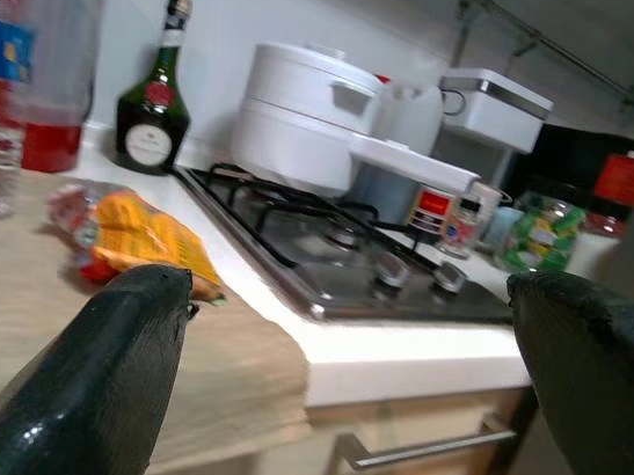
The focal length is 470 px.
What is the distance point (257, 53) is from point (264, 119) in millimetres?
105

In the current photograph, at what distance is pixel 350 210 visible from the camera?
2.406 feet

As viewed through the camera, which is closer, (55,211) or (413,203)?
(55,211)

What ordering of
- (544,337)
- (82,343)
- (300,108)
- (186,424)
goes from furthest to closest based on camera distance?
(300,108) > (186,424) > (544,337) > (82,343)

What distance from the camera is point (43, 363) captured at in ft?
0.201

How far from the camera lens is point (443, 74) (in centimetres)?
100.6

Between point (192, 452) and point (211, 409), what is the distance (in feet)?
0.072

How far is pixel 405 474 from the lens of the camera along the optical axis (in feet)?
1.316

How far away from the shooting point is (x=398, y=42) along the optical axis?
93.1 cm

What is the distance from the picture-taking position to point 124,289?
0.078m

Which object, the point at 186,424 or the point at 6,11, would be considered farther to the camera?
the point at 6,11

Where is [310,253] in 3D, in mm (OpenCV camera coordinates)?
(-7, 16, 492)

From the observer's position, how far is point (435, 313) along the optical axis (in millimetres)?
434

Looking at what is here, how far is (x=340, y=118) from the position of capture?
619 mm

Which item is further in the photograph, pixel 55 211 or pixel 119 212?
pixel 55 211

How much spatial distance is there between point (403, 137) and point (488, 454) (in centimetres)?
50.8

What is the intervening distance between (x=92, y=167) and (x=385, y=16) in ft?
2.019

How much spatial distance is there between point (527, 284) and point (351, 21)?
2.898 ft

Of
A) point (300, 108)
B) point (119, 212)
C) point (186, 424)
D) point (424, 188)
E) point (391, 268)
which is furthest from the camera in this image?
point (424, 188)

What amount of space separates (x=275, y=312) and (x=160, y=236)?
0.109m

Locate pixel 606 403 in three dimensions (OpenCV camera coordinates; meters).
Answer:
(0.043, 0.025, 0.069)

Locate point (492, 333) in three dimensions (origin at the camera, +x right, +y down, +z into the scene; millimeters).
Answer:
(173, 94, 462)

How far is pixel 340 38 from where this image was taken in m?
0.874
